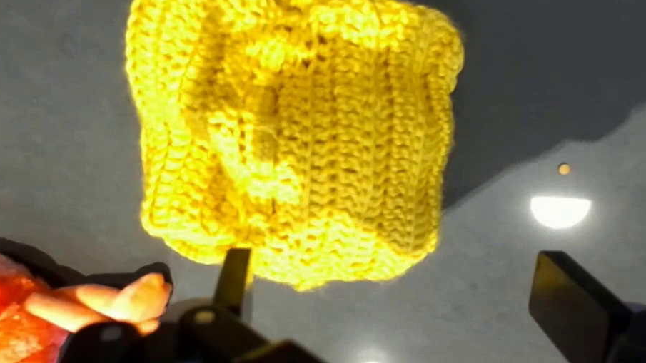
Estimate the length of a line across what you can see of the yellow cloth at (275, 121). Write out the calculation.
True size ≈ 15.6 cm
Endpoints: (135, 101), (449, 147)
Size in the image = sqrt((449 - 135)^2 + (147 - 101)^2) = 317 px
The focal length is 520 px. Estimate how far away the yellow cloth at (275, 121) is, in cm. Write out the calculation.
Distance from the camera = focal length * true size / size in the image = 520 * 15.6 / 317 = 25.6 cm
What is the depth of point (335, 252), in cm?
24.1
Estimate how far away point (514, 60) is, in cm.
26.7
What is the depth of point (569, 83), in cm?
26.7
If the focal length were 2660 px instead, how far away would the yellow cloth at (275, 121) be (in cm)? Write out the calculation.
Distance from the camera = focal length * true size / size in the image = 2660 * 15.6 / 317 = 130.9 cm
